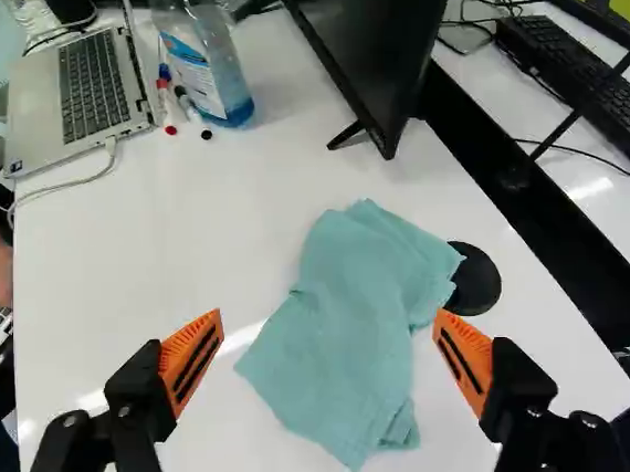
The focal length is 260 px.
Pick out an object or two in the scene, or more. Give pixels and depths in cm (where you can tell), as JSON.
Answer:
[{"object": "table", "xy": [147, 247], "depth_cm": 33.9}, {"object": "blue-green towel", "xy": [346, 323], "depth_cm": 25.9}, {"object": "clear bottle", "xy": [205, 64]}, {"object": "laptop", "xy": [86, 86], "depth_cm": 46.5}, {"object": "monitor", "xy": [368, 48], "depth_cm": 28.5}, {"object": "round black disc", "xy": [474, 280], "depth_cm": 29.4}]

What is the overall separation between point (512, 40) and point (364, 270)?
485 millimetres

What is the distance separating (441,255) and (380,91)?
7.51 inches

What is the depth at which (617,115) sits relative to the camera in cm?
35.0

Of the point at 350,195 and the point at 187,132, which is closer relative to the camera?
the point at 350,195

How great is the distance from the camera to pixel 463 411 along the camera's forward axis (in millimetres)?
240

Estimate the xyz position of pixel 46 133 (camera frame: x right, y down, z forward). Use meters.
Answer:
(-0.417, -0.160, 0.424)

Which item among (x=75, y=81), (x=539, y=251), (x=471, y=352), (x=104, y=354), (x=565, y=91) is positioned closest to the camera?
(x=471, y=352)

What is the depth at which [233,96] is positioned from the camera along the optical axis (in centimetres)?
38.1

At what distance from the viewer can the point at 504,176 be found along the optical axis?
1.197 ft

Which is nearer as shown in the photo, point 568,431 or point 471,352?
point 568,431

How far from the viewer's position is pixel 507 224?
0.325 metres

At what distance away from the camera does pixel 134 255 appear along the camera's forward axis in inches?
13.17

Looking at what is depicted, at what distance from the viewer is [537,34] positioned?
1.435 feet

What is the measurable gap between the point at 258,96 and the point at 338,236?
11.57 inches

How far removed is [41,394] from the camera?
268 mm

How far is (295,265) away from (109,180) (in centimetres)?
30.2

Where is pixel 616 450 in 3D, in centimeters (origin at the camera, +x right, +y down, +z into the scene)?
(10.4, 7.4, 7.7)
